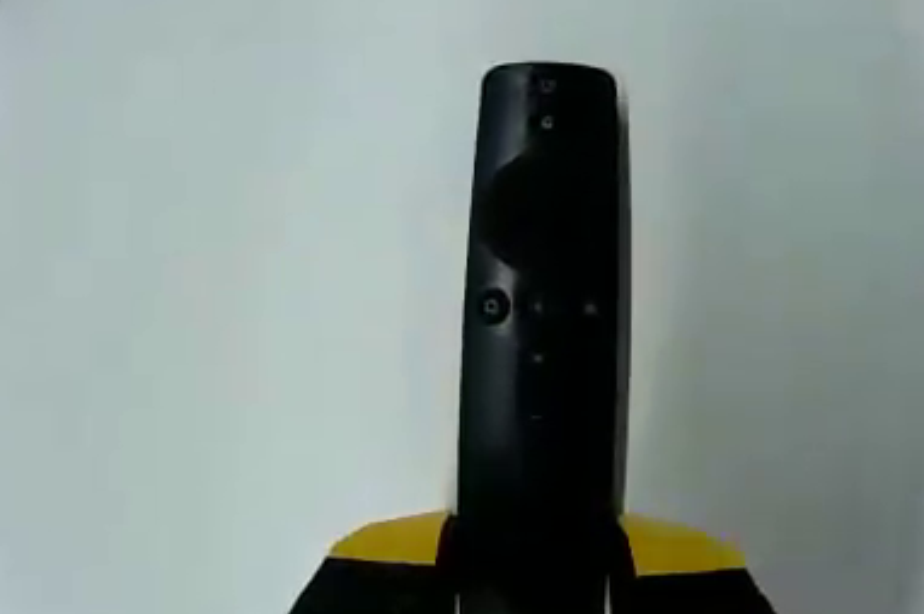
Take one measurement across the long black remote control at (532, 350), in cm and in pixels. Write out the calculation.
Actual span: about 3.5 cm
Edge pixels: (462, 347), (616, 354)
Span in the image = sqrt((616 - 462)^2 + (354 - 347)^2) = 154 px
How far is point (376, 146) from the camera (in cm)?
14.0
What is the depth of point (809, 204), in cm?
13.5
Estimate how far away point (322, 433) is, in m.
0.125
